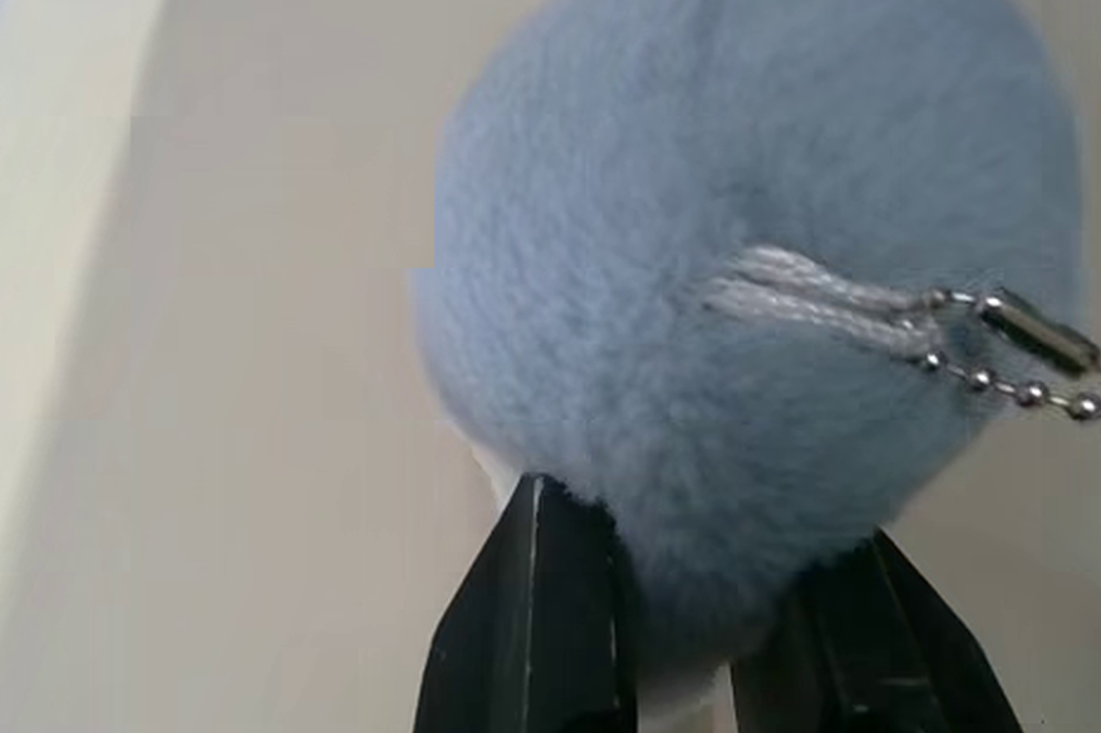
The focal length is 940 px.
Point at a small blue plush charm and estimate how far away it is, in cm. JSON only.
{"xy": [810, 96], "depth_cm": 7.1}
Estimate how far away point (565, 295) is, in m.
0.071
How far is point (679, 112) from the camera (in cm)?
7.2
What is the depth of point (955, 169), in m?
0.070
